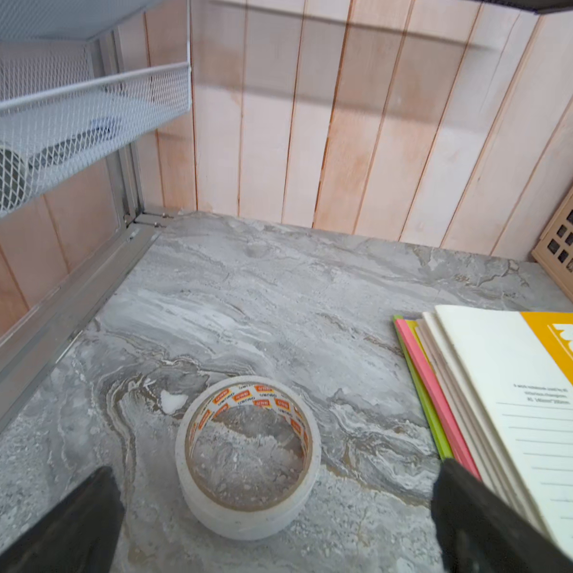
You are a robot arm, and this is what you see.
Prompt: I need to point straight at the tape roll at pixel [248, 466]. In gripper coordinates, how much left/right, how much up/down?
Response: Left 1.9 cm and down 10.8 cm

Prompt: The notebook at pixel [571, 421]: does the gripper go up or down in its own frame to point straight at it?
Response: Down

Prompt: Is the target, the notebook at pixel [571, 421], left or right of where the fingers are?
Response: Right

